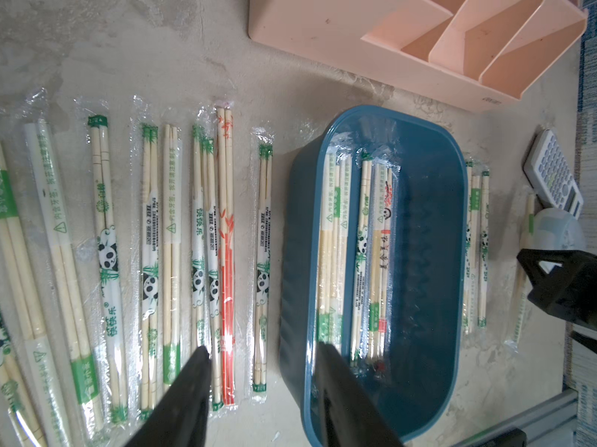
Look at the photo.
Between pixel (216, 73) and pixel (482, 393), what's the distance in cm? 51.0 centimeters
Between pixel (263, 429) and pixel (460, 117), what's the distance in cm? 39.4 centimeters
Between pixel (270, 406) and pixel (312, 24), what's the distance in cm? 29.8 centimeters
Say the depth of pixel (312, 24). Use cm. 18.5 centimeters
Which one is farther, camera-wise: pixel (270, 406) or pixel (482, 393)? Pixel (482, 393)
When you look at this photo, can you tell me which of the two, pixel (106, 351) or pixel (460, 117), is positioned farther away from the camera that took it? Pixel (460, 117)
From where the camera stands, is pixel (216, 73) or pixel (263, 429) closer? Pixel (216, 73)
